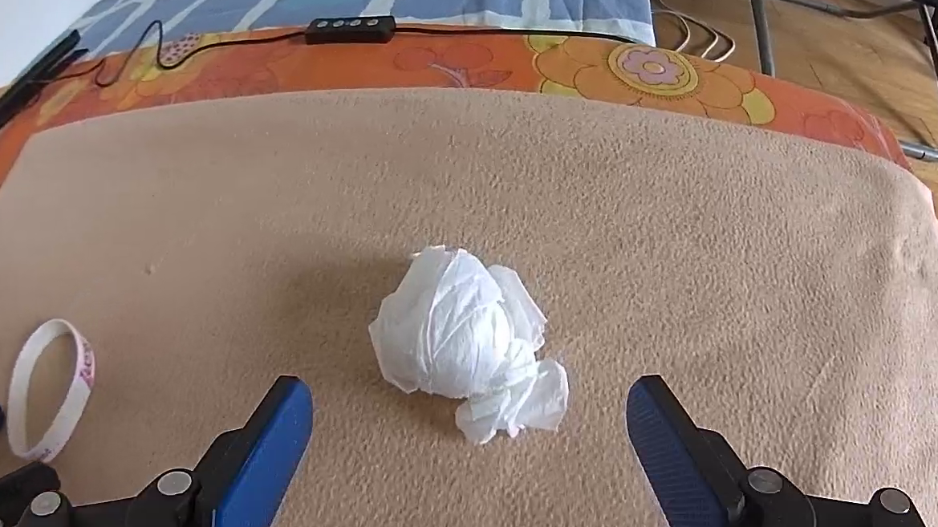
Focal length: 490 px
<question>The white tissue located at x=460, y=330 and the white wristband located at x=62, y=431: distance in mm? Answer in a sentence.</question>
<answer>I get 177 mm.</answer>
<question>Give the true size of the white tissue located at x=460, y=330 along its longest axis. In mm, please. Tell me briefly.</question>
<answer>around 62 mm</answer>
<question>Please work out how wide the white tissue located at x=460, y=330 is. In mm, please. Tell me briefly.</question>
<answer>The white tissue located at x=460, y=330: about 39 mm.</answer>
